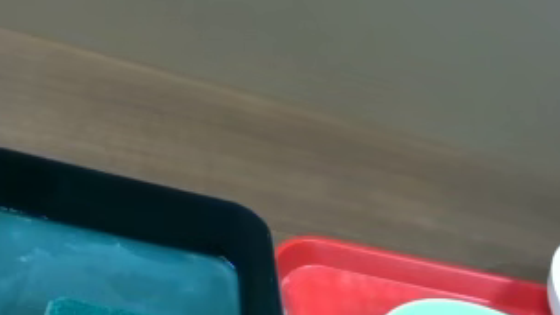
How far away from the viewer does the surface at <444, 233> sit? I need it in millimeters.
The camera is 517 mm from the surface at <444, 233>.
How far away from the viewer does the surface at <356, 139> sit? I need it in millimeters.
The camera is 617 mm from the surface at <356, 139>.
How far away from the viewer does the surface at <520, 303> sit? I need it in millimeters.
The camera is 453 mm from the surface at <520, 303>.
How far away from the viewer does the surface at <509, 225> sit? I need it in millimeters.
The camera is 567 mm from the surface at <509, 225>.
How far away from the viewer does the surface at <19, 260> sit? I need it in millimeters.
The camera is 317 mm from the surface at <19, 260>.
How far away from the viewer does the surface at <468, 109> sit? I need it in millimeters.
The camera is 660 mm from the surface at <468, 109>.
